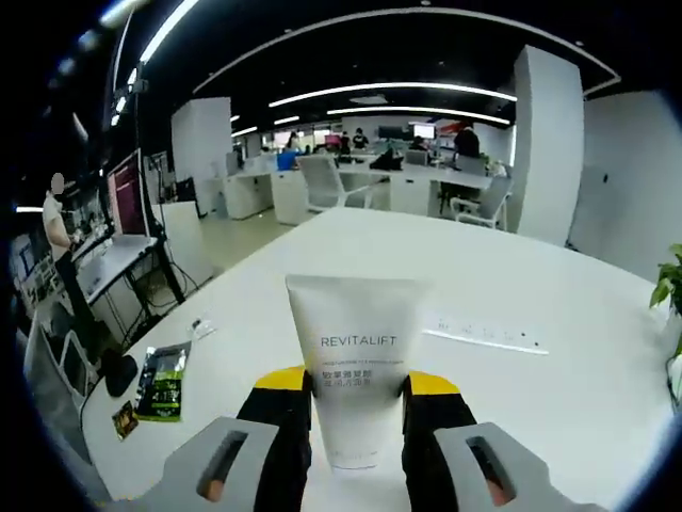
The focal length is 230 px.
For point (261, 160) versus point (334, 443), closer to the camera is point (334, 443).
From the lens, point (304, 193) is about 240 centimeters away.
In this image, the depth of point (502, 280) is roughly 46 centimeters.
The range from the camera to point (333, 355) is 9 centimeters.
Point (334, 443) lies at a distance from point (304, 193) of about 254 centimeters.
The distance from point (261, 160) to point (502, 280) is 310 centimeters.
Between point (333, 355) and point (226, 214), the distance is 400 centimeters.
